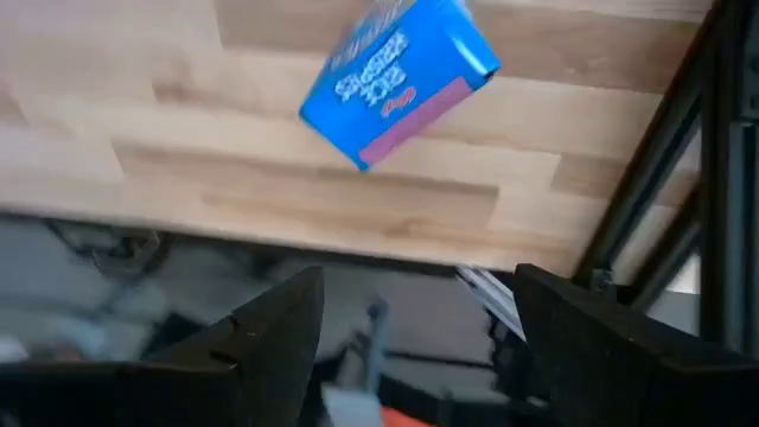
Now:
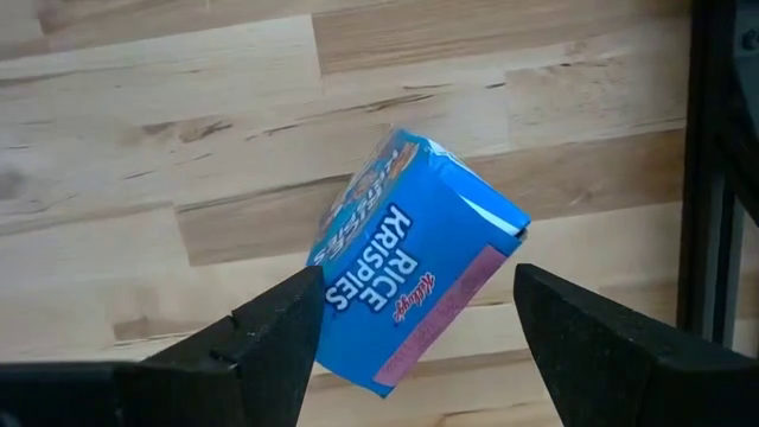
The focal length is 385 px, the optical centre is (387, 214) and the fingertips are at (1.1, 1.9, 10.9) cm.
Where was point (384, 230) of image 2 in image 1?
[387, 47]
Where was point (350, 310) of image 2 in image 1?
[350, 101]
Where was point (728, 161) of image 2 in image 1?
[714, 68]
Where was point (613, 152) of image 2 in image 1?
[625, 32]
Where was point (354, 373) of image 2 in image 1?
[343, 144]
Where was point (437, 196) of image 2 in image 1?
[433, 30]
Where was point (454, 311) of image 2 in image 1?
[424, 122]
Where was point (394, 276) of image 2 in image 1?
[386, 84]
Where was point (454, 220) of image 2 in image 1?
[440, 52]
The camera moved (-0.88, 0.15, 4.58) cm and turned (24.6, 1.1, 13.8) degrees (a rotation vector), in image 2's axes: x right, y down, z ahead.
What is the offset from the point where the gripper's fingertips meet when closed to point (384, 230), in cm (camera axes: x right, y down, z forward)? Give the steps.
Same point in image 1: (387, 47)
Lens distortion: small
Without the rotation = (387, 47) rotated by (-24.6, -1.1, -13.8) degrees = (362, 225)
Shift in x = 362 - 384 = -22 px
Pixels from centre = 362 - 387 = -25 px
Depth = (focal length × move right - pixels from centre × move ahead) / shift = (385 × (-0.88) - (-25) × 4.58) / (-22) = (-338.8 - (-114.5)) / (-22) = -224.3 / (-22) = 10.2 cm
Right of the camera = (x - centre x) × depth / focal length = (384 - 387) × 10.2 / 385 = -0.1 cm
Down from the camera = (y - centre y) × depth / focal length = (230 - 214) × 10.2 / 385 = 0.4 cm
Offset = (right, down, depth) - fingertips = (-0.1, 0.4, 10.2) - (1.1, 1.9, 10.9) = (-1.2, -1.5, -0.7) cm
Would the fingertips close on that exact spot? maybe
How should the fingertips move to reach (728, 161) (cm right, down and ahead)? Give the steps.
Same point in image 1: (714, 68)
Lens distortion: small
Without the rotation = (714, 68) rotated by (-24.6, -1.1, -13.8) degrees = (650, 175)
Shift in x = 650 - 728 = -78 px
Pixels from centre = 650 - 387 = 263 px
Depth = (focal length × move right - pixels from centre × move ahead) / shift = (385 × (-0.88) - 263 × 4.58) / (-78) = (-338.8 - 1204.54) / (-78) = -1543.34 / (-78) = 19.8 cm
Right of the camera ≈ 17.8 cm
Down from the camera ≈ -2.7 cm
Offset = (right, down, depth) - fingertips = (17.8, -2.7, 19.8) - (1.1, 1.9, 10.9) = (16.7, -4.6, 8.9) cm
Would the fingertips close on that exact spot? no
